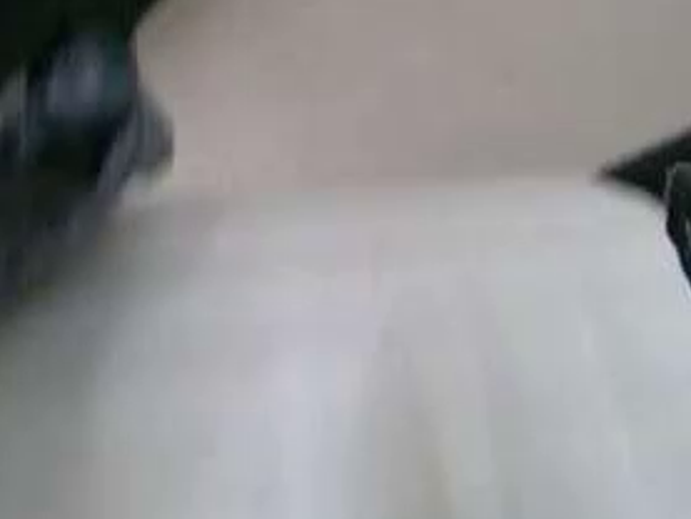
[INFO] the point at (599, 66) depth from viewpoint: 56.3 cm
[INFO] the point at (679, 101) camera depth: 59.7 cm
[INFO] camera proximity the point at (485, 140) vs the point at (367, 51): the point at (367, 51)
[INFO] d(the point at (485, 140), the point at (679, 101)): 13.0 cm
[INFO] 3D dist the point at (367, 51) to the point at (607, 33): 15.1 cm
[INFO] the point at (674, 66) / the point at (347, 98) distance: 21.5 cm
